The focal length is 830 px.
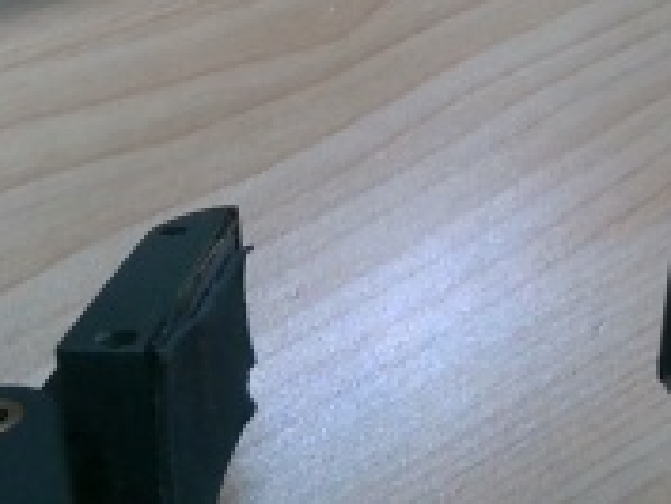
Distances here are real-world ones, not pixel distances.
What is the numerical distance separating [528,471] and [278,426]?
0.135ft

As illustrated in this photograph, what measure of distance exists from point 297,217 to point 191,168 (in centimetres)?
2.2

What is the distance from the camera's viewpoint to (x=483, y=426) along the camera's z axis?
13.4cm

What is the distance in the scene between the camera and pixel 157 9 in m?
0.173

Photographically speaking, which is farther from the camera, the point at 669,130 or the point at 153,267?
the point at 669,130

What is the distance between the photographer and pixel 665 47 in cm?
18.7

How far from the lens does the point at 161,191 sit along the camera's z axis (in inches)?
5.93

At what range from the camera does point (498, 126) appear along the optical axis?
16.8cm

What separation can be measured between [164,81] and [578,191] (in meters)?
0.084

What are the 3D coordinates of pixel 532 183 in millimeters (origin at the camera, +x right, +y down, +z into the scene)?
(39, -13, 161)

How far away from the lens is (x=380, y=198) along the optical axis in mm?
155

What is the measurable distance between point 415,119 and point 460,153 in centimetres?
1.2

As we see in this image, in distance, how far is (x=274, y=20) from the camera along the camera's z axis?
176 millimetres

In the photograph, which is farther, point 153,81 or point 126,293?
point 153,81

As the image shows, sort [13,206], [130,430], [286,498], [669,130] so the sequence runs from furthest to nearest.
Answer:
[669,130] → [13,206] → [286,498] → [130,430]

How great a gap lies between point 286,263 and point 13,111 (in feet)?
0.189

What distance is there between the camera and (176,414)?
78 millimetres

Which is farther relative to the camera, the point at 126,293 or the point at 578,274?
the point at 578,274

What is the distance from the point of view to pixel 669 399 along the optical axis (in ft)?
0.459

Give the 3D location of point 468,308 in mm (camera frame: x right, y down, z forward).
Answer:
(24, 10, 145)

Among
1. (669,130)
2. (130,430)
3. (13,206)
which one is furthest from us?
(669,130)

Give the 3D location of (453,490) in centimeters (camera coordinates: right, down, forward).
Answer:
(1.9, 3.8, 12.8)
